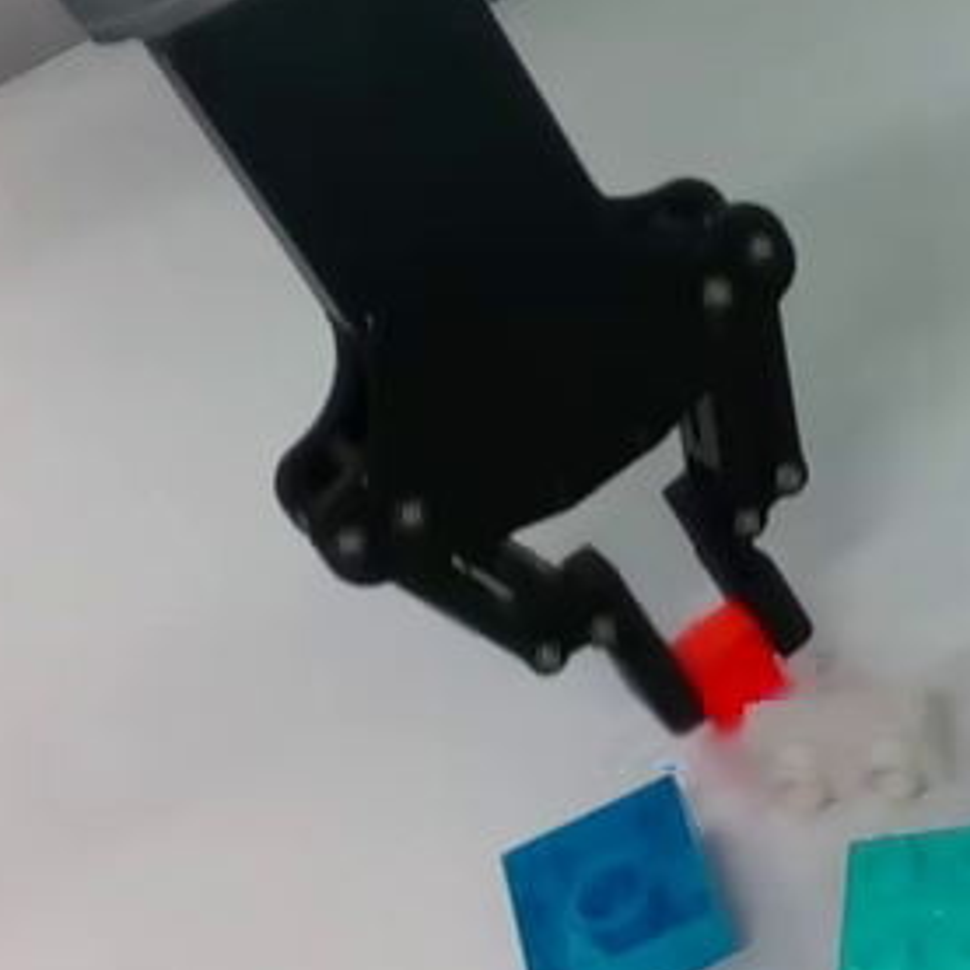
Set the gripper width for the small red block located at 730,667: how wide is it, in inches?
0.6 inches

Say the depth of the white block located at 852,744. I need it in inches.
13.9 inches

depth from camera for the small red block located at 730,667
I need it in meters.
0.362 meters

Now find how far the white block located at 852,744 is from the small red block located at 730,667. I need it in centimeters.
2.5 centimeters

